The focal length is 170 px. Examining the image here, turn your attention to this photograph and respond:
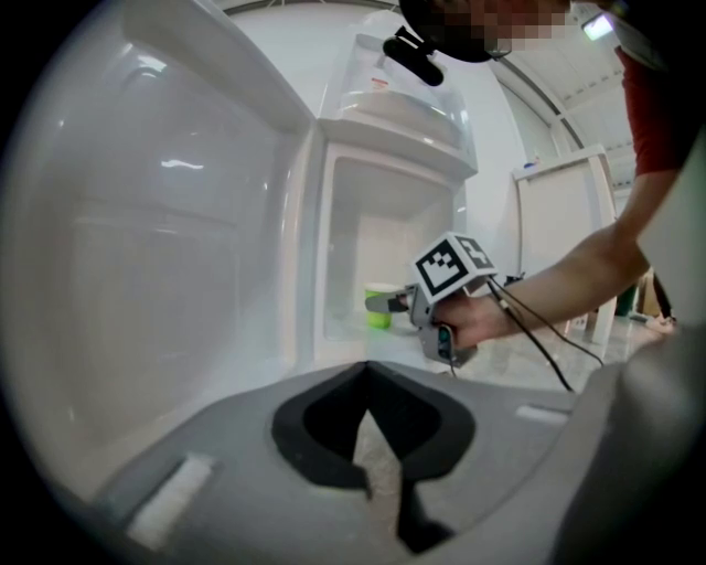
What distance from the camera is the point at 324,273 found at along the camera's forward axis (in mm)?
231

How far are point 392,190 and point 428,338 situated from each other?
0.29 meters

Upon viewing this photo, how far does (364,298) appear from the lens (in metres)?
0.41

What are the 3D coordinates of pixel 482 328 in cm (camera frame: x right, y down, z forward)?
(15.3, 6.0, 17.2)

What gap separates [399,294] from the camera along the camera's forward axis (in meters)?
0.23

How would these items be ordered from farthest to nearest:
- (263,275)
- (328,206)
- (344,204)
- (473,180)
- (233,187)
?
(473,180) → (344,204) → (328,206) → (263,275) → (233,187)

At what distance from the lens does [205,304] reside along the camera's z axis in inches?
4.45

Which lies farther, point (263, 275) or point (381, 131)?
point (381, 131)

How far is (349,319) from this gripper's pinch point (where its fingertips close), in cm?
24.0

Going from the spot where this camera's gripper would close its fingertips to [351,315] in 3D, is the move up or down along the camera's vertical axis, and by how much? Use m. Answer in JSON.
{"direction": "down", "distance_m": 0.028}

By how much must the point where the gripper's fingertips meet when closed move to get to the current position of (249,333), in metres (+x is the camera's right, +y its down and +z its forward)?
(-0.123, 0.004, 0.046)

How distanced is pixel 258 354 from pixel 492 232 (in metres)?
0.93

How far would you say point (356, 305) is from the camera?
1.335ft

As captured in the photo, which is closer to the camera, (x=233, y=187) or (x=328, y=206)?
(x=233, y=187)

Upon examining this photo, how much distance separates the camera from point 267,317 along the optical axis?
17.3 cm

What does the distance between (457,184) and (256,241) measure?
1.178 ft

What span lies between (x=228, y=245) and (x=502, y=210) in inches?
40.93

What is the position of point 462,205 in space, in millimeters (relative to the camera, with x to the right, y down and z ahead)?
(209, -148, 283)

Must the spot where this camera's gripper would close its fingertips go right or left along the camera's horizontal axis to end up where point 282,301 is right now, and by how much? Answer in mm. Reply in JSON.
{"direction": "left", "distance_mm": 94}

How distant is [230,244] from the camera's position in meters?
0.13

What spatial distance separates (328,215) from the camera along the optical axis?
225 mm

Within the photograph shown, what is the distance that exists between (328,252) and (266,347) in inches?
5.78

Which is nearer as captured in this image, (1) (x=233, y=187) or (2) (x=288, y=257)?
(1) (x=233, y=187)

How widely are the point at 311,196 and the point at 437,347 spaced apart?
0.25 metres

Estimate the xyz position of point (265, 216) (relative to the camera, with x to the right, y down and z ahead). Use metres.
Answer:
(-0.101, -0.069, 0.162)

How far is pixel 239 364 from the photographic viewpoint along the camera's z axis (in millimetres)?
141

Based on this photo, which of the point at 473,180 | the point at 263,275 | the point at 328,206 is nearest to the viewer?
the point at 263,275
